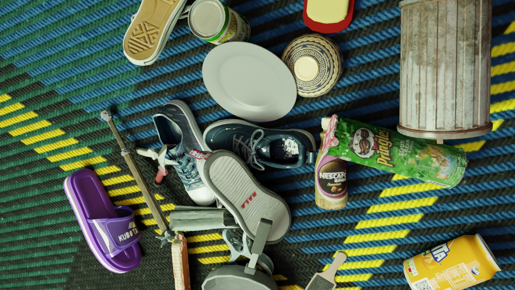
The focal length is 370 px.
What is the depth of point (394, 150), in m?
0.574
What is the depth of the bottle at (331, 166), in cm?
67.8
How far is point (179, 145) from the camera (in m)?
0.716
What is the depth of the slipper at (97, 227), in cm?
85.5
